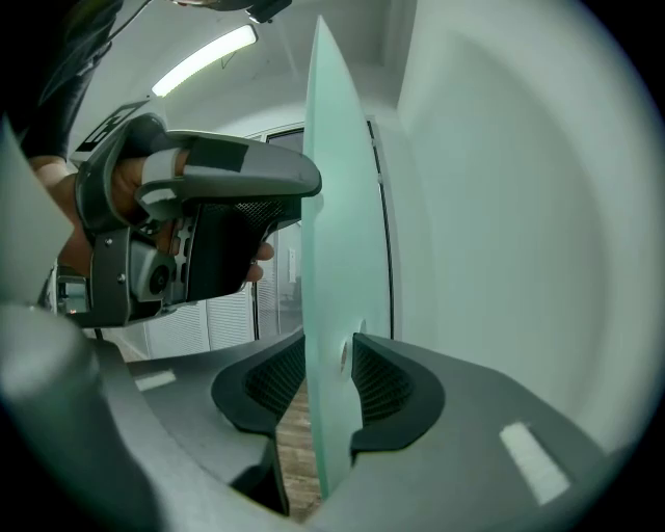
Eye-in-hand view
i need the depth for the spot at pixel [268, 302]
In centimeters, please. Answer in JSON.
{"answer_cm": 89.7}
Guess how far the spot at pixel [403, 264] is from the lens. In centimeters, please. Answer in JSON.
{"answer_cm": 76.8}
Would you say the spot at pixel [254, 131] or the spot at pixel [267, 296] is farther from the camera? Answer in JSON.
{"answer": "spot at pixel [254, 131]"}
